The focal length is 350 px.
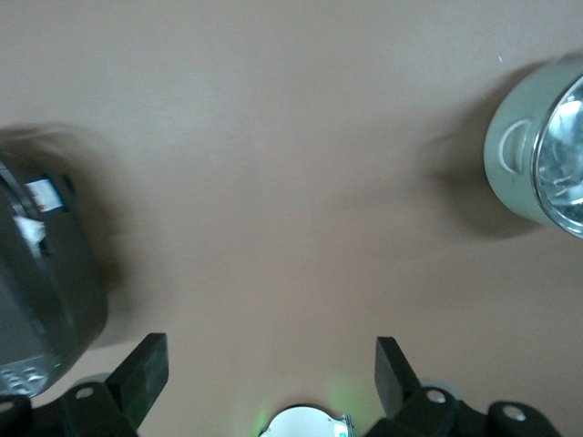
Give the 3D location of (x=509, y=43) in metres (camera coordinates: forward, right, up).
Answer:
(0.528, 0.325, 0.271)

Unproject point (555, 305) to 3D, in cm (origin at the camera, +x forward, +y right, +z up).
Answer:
(65.3, 48.7, -15.5)

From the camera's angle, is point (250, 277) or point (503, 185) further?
point (250, 277)

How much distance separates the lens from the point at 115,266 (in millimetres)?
628

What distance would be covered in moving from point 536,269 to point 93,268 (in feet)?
2.520

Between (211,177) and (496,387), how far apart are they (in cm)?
68.9

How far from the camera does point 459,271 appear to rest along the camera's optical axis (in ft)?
2.075

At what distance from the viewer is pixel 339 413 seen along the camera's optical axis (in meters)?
0.722

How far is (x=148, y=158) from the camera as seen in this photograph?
22.63 inches

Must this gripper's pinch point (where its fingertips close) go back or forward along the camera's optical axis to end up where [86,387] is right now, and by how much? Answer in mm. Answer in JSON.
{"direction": "back", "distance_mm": 58}

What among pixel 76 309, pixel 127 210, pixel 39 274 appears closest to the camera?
pixel 39 274

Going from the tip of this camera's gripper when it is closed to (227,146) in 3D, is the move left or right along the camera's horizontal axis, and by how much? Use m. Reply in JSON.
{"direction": "left", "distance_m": 0.098}

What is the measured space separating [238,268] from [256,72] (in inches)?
12.88

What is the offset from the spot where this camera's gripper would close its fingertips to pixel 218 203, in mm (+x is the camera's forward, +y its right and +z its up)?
(432, -118, 94)

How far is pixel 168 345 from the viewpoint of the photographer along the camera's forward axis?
2.217 ft

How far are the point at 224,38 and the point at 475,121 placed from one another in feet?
1.346

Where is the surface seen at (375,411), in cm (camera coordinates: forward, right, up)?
(72.0, 16.7, -39.0)

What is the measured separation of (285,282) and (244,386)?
24.4cm

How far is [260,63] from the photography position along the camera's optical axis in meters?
0.534

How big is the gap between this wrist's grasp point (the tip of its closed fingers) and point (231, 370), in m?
0.586

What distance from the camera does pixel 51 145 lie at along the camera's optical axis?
1.862 ft

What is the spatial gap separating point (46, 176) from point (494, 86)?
695 millimetres

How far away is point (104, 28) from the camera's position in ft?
1.707

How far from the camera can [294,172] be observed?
0.582 metres

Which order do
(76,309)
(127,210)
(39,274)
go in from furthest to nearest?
(127,210) → (76,309) → (39,274)

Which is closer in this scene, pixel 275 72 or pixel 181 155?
pixel 275 72
